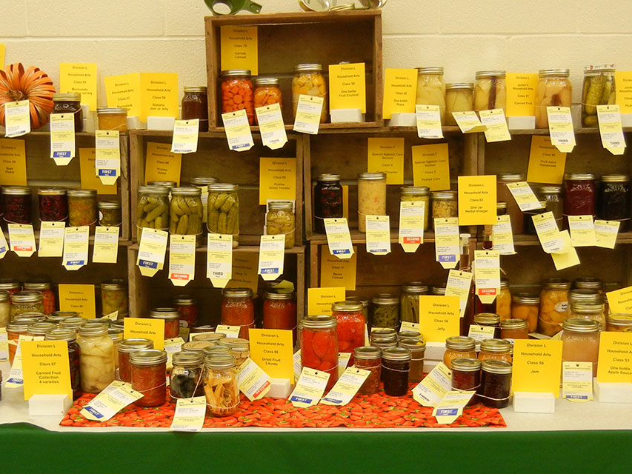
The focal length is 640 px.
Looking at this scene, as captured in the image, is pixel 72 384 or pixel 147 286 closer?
pixel 72 384

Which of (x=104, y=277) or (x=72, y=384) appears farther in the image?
(x=104, y=277)

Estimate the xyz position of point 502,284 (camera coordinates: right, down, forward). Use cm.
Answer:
(72, 18, 250)

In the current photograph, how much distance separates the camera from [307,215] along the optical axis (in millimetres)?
2417

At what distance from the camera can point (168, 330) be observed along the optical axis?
242cm

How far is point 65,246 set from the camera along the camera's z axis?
7.85 ft

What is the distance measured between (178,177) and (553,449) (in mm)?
1716

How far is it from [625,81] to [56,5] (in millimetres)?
2282

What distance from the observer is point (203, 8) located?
2575 mm

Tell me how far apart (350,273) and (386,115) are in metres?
0.65

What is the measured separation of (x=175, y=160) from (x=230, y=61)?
1.50 ft

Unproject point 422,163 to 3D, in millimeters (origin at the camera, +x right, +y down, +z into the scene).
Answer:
(435, -301, 2640)

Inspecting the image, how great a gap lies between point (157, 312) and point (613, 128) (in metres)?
1.84

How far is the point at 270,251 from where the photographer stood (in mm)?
2319

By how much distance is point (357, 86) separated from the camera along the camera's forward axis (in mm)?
2399

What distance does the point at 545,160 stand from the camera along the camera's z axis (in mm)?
2629

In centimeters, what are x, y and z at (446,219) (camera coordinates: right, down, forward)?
(48, -6, 239)

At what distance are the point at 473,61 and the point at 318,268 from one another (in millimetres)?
1041

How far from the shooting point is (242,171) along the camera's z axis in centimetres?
267

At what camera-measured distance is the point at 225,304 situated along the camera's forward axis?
2.45 meters

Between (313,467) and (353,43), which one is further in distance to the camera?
(353,43)
